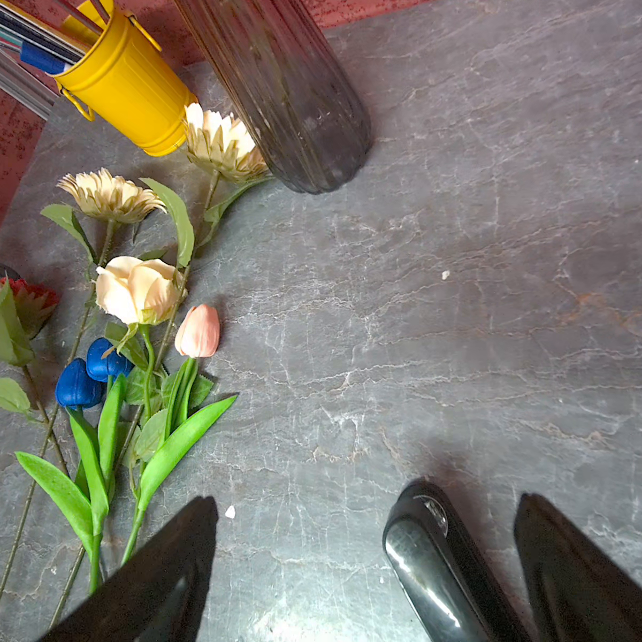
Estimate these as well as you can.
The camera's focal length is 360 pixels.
In the image, the sideways direction toward the blue tulip at (80, 391) for the gripper is left.
Horizontal side of the fingertips where the leaf at (1, 391) appears: left
